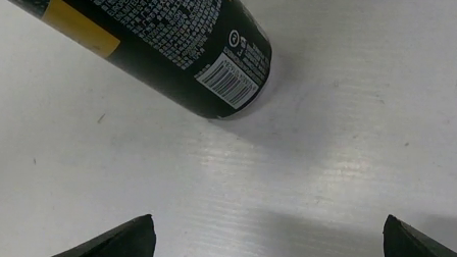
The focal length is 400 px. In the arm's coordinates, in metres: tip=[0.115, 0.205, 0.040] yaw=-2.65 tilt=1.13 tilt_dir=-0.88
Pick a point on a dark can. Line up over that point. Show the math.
Dark can: at (145, 2)
Where the gripper would land: (303, 236)
Gap right in the picture ≈ -0.022 m
Gap up in the picture ≈ 0.070 m
Picture right, in the arm's axes = (cos(yaw), sin(yaw)) = (cos(-2.65), sin(-2.65)) = (-0.882, -0.472)
Picture up, in the arm's axes = (-sin(yaw), cos(yaw)) = (0.472, -0.882)
Move = gap right × picture right + gap up × picture up = -0.022 × (-0.882, -0.472) + 0.070 × (0.472, -0.882) = (0.052, -0.051) m
New position = tip + move = (0.115, 0.205) + (0.052, -0.051) = (0.167, 0.154) m
Distance to move = √(0.052² + (-0.051)²) = 0.073 m
Lined up before the move (within 0.02 m)? 0.073 ≥ 0.02, so no
